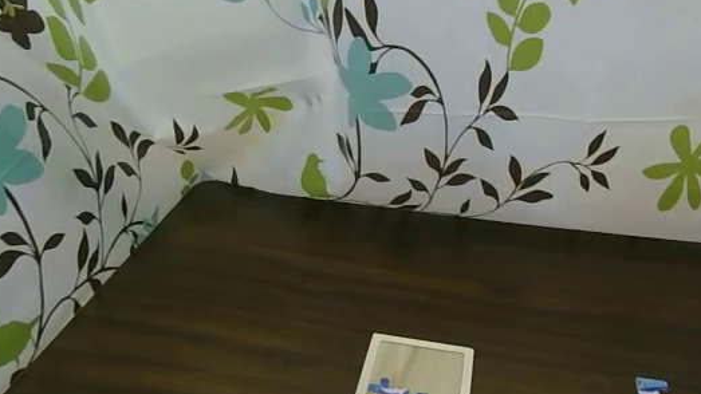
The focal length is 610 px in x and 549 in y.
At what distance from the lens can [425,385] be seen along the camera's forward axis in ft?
2.082

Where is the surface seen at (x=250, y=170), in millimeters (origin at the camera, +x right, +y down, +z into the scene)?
(-146, -44, 909)

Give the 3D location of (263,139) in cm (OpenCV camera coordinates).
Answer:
(-12.2, -9.1, 86.6)

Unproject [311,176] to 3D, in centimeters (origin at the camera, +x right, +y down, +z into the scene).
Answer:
(-5.3, -3.2, 84.1)

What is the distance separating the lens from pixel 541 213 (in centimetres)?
77.5

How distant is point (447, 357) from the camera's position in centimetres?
66.1

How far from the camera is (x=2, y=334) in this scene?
60.7 centimetres

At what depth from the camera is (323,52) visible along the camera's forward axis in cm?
73.7

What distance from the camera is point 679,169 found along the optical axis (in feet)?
2.247

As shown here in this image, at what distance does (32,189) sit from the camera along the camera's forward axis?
59.3 cm

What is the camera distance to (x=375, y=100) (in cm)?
67.6

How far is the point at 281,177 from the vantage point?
88.3cm
